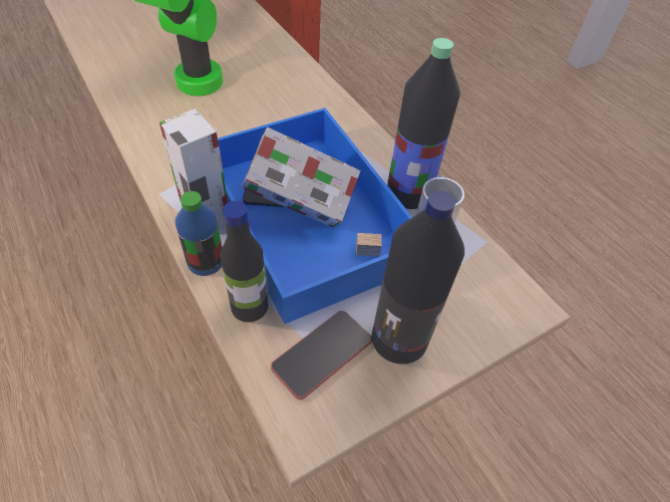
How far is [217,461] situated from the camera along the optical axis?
1.300m

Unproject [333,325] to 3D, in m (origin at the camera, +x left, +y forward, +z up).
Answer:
(0.003, 0.814, -0.116)

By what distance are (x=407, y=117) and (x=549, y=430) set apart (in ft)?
3.269

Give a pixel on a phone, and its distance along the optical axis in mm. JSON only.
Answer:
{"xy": [320, 354], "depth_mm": 782}

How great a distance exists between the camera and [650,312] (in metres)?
1.648

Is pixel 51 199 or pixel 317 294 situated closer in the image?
pixel 317 294

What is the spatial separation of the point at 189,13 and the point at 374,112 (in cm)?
126.5

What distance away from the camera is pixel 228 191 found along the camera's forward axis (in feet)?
2.914

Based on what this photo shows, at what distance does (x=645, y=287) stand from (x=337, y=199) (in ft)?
4.264

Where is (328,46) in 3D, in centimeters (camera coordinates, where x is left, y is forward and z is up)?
(3.3, 250.3, 98.6)

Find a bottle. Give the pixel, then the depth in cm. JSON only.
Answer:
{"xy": [198, 235], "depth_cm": 78.7}

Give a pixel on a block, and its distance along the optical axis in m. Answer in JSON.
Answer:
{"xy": [368, 244], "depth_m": 0.886}

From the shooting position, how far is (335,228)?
944 millimetres

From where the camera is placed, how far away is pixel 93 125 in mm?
2065

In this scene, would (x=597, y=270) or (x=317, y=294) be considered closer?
(x=317, y=294)

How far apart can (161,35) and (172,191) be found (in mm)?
571

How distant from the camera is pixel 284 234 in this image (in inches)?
36.57

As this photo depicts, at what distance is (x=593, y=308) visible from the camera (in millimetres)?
1646

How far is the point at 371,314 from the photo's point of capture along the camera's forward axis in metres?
0.840
